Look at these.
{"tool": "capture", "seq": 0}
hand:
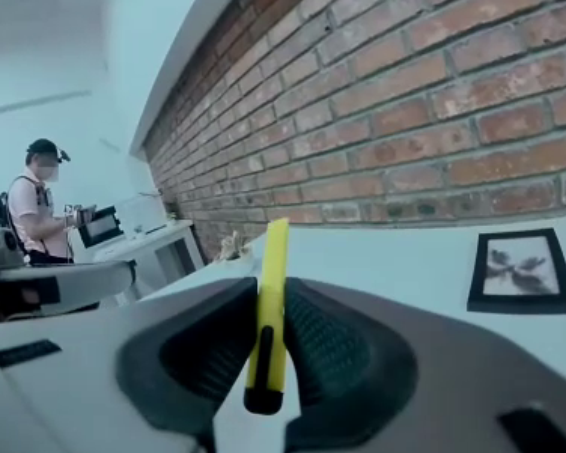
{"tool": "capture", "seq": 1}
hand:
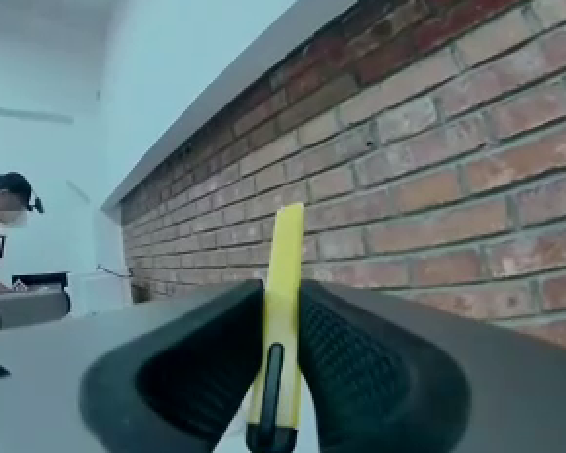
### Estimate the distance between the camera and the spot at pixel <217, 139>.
The camera is 868 mm from the spot at pixel <217, 139>.

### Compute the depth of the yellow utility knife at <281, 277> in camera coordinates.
It's about 121 mm away.

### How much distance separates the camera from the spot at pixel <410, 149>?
I'd estimate 426 mm.

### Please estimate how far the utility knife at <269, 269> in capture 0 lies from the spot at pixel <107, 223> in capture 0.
~1822 mm

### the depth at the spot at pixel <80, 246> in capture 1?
Around 1831 mm.

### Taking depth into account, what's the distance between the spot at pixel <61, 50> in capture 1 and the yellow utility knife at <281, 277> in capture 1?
It's about 2817 mm.

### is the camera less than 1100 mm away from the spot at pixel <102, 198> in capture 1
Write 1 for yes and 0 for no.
0

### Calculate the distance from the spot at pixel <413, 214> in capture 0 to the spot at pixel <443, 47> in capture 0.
Straight line: 301 mm.

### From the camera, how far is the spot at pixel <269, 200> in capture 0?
It's about 708 mm away.

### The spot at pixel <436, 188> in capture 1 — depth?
About 406 mm.

